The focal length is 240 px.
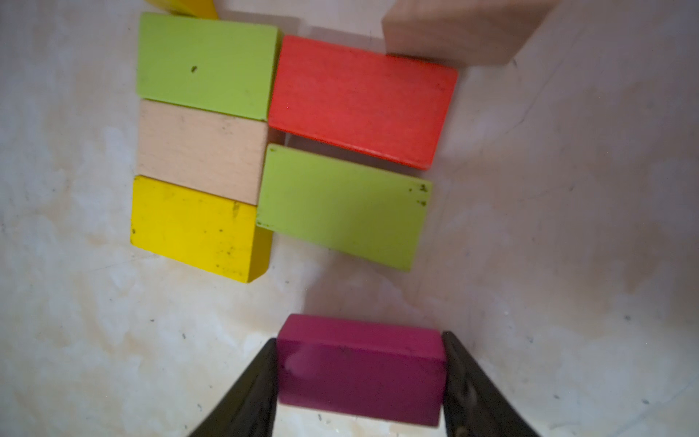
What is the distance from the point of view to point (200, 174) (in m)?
0.099

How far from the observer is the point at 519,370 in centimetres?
9.4

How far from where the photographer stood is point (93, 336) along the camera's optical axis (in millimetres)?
142

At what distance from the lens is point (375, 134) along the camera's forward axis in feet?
0.267

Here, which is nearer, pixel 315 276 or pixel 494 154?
pixel 494 154

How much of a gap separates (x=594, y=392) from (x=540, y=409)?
0.76 inches

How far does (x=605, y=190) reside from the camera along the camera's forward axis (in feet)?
0.267

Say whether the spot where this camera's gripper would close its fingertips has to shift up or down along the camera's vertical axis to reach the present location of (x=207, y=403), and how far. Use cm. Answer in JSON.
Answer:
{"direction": "down", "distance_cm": 4.2}

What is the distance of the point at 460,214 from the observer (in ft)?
0.302

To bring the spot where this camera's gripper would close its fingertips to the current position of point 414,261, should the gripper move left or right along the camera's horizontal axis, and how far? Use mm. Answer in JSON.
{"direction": "right", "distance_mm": 25}

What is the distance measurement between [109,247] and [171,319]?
51 millimetres

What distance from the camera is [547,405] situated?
9.3cm

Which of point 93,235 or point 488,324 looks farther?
point 93,235

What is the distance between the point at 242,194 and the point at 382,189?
0.180 feet

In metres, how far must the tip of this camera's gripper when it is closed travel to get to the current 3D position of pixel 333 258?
0.036

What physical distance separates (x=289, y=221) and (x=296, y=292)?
3.5 centimetres

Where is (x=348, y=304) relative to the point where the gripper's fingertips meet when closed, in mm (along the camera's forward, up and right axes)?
(11, 15, -2)

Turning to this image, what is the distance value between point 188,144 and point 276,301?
0.238 ft

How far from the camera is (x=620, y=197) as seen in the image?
3.18 inches

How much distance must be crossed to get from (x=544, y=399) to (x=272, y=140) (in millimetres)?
139

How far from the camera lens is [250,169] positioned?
0.093 m

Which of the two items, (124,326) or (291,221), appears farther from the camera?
(124,326)

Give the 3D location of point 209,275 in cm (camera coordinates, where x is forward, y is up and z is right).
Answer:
(12.0, -2.8, -6.9)

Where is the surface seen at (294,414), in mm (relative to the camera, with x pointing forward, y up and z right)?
(118, -90, -27)

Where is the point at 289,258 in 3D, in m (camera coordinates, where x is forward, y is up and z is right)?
(0.110, -0.018, -0.027)
